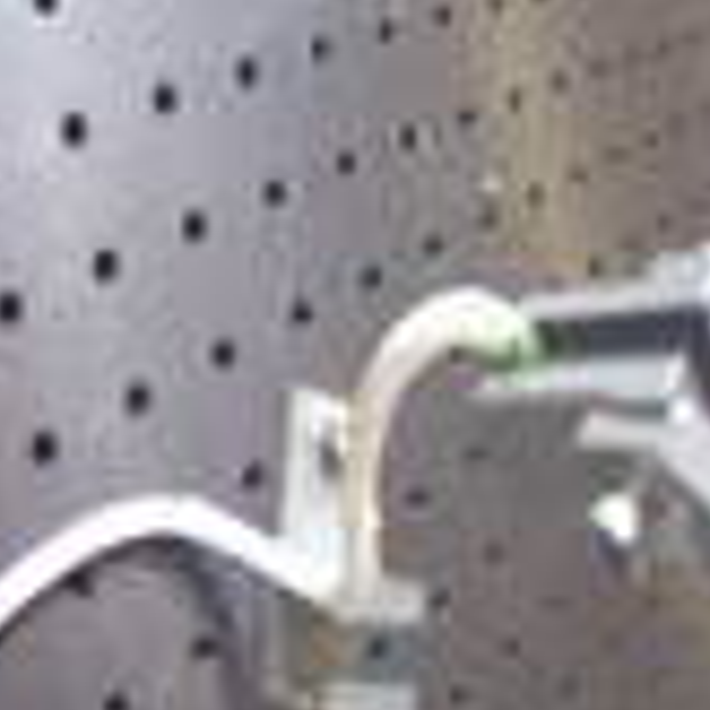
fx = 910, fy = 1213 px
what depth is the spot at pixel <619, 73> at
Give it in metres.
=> 0.333 m.
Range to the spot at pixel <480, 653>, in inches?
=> 10.9 in.
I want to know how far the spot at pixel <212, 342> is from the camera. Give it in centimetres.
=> 22.2 cm.
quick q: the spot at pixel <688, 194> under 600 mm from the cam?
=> Yes.
